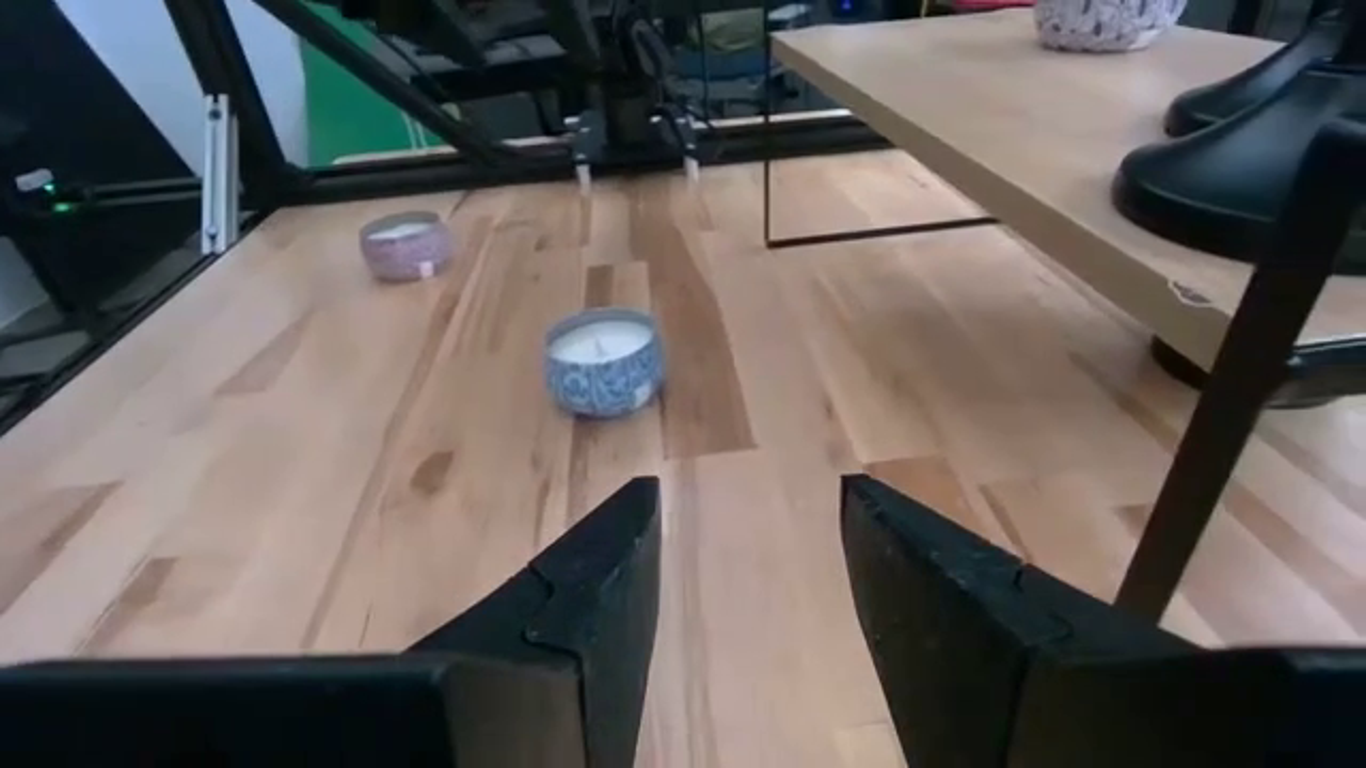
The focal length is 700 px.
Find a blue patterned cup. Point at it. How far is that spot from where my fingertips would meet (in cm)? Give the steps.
Where the fingertips would meet: pixel (764, 501), depth ≈ 10.9 cm
Blue patterned cup: pixel (605, 344), depth ≈ 35.9 cm
Forward = object depth - fingertip depth = 35.9 - 10.9 = 25.0 cm
Right of the fingertips ≈ -5.8 cm
Down from the fingertips ≈ -3.9 cm
Total distance = √(forward² + right² + down²) = √(25.0² + (-5.8)² + (-3.9)²) = 26.0 cm
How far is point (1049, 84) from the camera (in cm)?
27.4
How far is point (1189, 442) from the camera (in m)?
0.128
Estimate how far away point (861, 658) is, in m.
0.235
